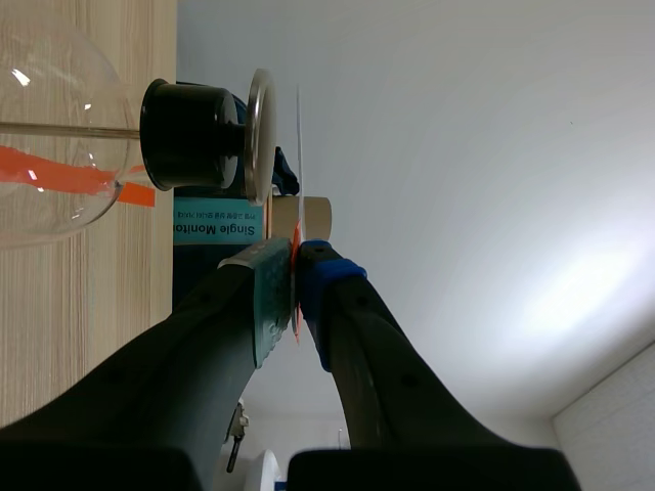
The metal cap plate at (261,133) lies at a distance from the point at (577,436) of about 2681 millimeters.
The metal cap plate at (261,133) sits 132 millimeters from the camera.
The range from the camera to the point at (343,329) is 88 millimeters.
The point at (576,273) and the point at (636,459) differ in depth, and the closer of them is the point at (576,273).
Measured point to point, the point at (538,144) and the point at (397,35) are 459 millimeters apart.
